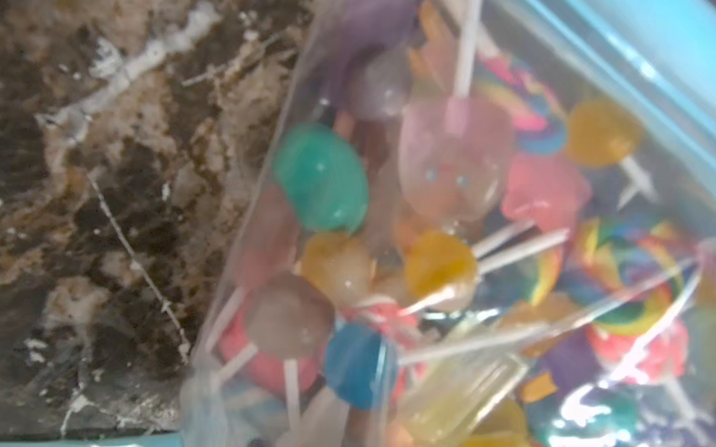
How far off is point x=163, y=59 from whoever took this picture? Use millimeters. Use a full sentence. The z-distance from the camera to point x=163, y=59 is 84 millimeters.
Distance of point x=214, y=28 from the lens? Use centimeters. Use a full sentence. Point x=214, y=28 appears at a camera distance of 8.6 centimeters.
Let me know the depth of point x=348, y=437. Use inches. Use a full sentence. Looking through the camera, point x=348, y=437 is about 3.0 inches away.
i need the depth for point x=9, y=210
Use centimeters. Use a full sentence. From where the picture was taken, point x=9, y=210 is about 8.1 centimeters away.
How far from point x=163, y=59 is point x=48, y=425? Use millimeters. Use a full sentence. The distance from point x=48, y=425 to point x=163, y=59 is 84 millimeters.
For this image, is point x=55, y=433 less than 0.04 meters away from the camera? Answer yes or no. No
